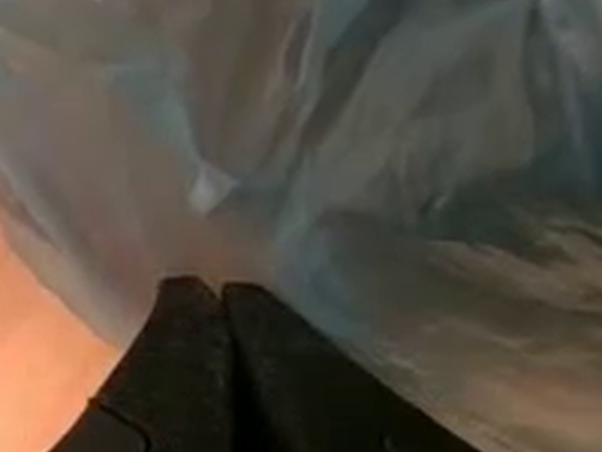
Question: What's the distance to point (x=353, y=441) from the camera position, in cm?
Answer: 7.2 cm

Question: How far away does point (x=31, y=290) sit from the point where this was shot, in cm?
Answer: 26.6 cm

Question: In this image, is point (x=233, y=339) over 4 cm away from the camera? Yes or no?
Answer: yes

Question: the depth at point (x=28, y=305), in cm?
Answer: 26.5 cm

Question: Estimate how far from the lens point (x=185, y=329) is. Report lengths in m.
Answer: 0.092 m

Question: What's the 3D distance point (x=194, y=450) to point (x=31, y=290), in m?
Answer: 0.209 m

